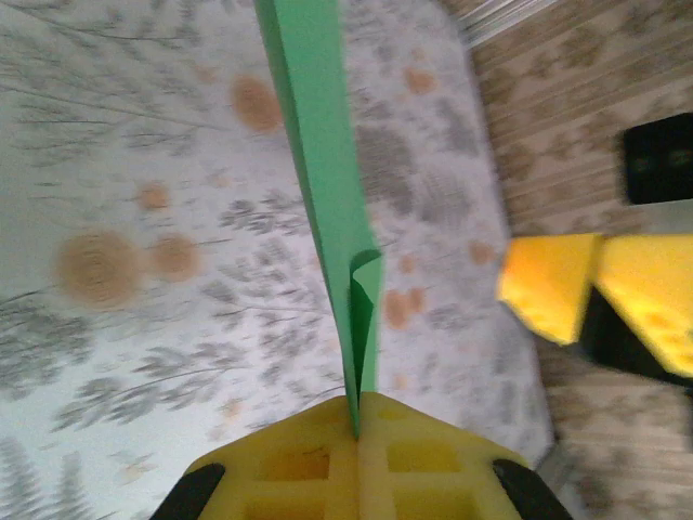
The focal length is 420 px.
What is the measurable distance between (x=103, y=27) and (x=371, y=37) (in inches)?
12.32

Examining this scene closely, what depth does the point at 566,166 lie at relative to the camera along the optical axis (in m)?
0.669

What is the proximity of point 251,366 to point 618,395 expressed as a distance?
1.971 feet

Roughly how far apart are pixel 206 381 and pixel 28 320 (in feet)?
0.317

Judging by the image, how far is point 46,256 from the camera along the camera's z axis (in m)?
0.202

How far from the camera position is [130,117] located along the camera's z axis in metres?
0.247

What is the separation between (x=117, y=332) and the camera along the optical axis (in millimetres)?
219

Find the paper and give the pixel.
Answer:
(321,161)

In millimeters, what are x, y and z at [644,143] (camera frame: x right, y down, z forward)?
(150, -60, 213)

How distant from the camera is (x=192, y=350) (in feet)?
0.814

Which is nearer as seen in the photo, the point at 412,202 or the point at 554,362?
the point at 412,202

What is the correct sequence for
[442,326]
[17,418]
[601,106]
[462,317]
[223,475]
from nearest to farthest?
1. [223,475]
2. [17,418]
3. [442,326]
4. [462,317]
5. [601,106]

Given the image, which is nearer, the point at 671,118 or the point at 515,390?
the point at 671,118

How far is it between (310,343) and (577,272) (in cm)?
19.5

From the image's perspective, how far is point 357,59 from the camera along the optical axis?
0.449m

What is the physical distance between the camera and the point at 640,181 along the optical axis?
0.215m

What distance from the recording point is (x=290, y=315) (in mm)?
309

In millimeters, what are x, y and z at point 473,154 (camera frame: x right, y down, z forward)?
(188, -162, 640)
